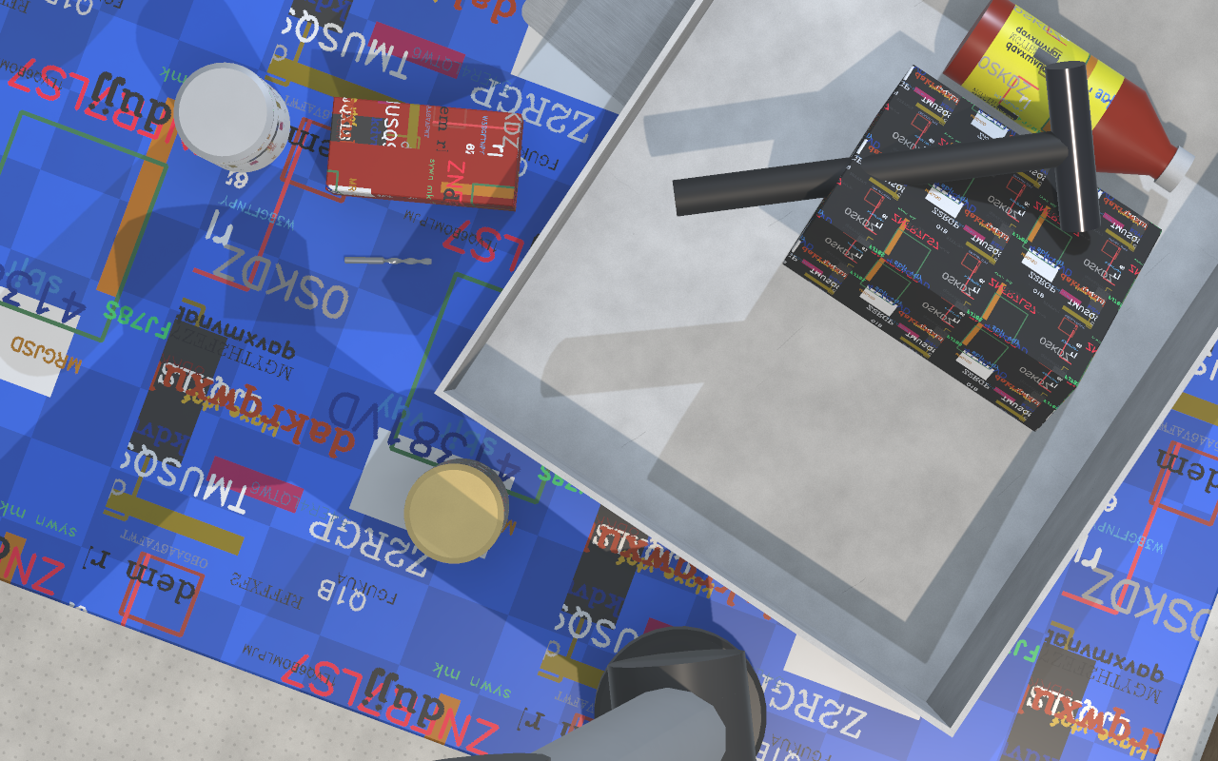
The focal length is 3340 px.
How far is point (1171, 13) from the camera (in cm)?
231.2
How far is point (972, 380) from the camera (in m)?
2.22
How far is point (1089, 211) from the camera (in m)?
2.21
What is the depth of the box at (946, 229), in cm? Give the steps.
True size: about 20.2 cm
Opposite edges: (849, 165), (1104, 335)
Apparent size = sqrt((1104 - 849)^2 + (335 - 165)^2) = 306 px
Distance from the camera = focal length * true size / apparent size = 3340 * 20.2 / 306 = 220.5 cm
